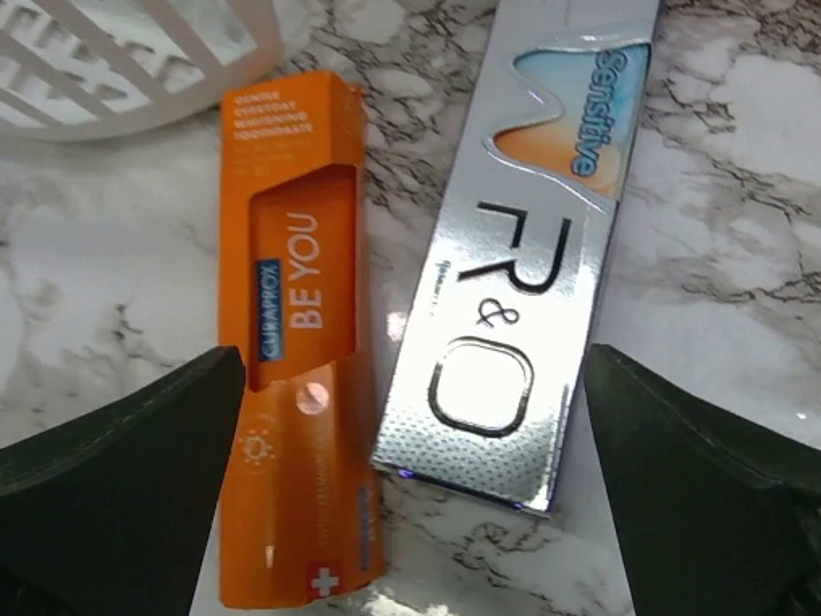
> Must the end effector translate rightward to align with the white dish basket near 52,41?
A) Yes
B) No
B
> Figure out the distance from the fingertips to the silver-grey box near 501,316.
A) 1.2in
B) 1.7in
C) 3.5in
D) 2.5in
A
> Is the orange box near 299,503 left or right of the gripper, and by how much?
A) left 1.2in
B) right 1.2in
A
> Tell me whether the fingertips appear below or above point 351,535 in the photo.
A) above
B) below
A
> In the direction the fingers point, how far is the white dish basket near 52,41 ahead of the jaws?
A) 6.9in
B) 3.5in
A
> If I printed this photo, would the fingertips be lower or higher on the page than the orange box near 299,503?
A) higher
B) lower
A
